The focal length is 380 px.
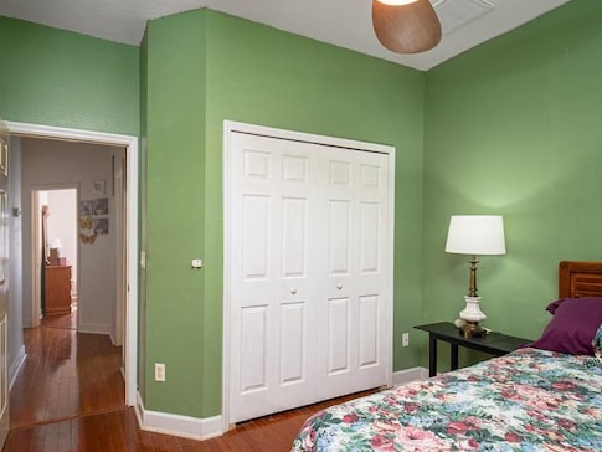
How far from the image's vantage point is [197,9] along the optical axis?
2428 mm

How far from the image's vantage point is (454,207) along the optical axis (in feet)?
10.8

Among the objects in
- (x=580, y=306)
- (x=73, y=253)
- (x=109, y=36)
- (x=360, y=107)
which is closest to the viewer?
(x=580, y=306)

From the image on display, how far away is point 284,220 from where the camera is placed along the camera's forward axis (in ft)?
9.07

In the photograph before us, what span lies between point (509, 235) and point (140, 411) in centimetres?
291

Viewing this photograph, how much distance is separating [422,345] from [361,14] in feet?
9.01

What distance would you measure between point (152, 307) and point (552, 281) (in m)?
2.66

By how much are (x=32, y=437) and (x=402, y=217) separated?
317 centimetres

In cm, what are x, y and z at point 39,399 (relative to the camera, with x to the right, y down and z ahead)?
(-207, 136, 283)

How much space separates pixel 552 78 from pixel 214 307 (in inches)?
107

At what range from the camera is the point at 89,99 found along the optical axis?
2.62m

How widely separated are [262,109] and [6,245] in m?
1.96

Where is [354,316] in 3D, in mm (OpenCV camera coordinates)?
(415, 723, 3151)

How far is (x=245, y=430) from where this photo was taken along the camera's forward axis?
2543 millimetres

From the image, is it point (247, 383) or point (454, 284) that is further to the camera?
point (454, 284)

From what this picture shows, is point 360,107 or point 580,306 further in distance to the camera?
point 360,107

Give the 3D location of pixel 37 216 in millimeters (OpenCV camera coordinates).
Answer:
(-3733, -132, 5035)

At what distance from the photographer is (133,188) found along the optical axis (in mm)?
2741

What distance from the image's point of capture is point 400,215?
343cm

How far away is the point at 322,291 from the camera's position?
2965 mm

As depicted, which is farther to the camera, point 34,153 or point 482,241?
point 34,153

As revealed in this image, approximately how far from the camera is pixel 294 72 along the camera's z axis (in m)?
2.82

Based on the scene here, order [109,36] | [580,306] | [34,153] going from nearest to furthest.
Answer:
[580,306] → [109,36] → [34,153]
